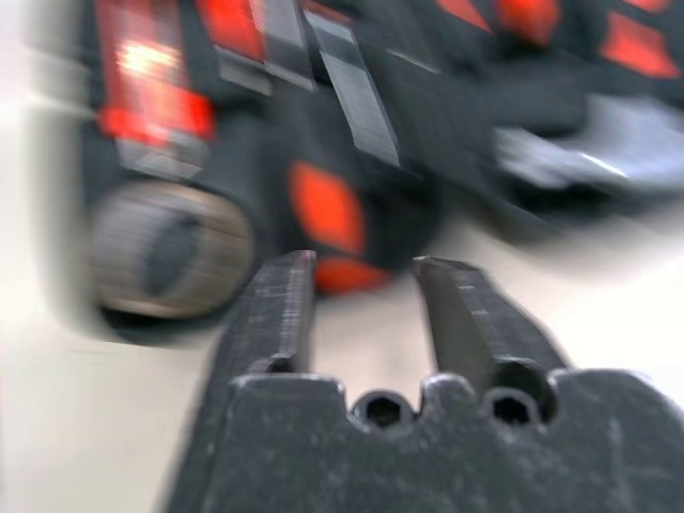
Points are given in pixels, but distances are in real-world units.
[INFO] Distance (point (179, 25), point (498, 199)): 15.3 cm.
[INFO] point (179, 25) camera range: 18.3 cm.
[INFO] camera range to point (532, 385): 6.3 cm.
